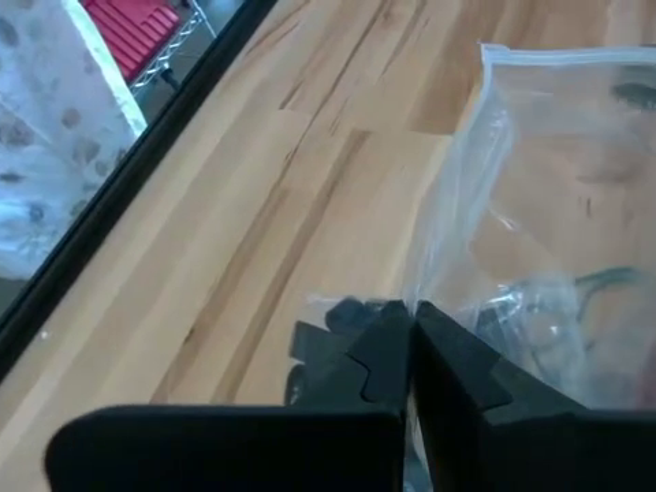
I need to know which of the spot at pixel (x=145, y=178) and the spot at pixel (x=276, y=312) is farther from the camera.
the spot at pixel (x=145, y=178)
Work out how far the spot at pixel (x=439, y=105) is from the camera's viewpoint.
About 0.356m from the camera.
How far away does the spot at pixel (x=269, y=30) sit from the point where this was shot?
That's 0.497m.
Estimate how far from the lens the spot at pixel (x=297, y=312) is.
Roughly 0.301m.
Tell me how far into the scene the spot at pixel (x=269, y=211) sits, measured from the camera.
It's about 0.358m away.
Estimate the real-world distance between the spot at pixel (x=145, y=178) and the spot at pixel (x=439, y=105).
0.277m
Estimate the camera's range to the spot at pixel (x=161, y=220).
I'd say 0.395m.
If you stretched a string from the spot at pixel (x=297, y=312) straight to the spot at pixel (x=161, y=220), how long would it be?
The distance is about 0.169m.
